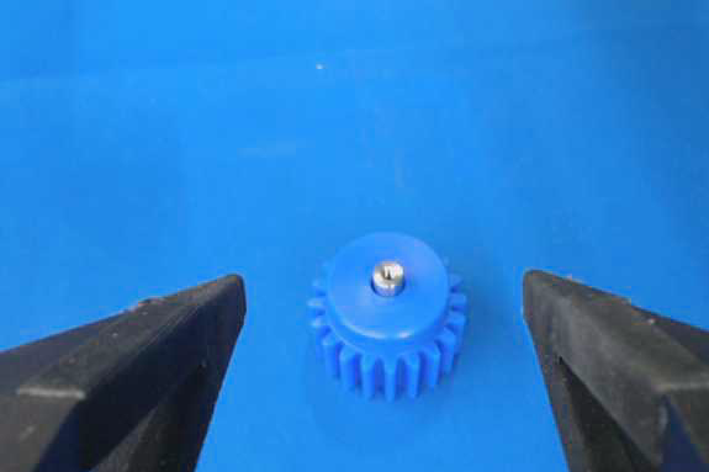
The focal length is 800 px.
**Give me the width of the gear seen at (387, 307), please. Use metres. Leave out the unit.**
0.065

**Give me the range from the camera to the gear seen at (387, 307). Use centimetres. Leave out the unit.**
30.6

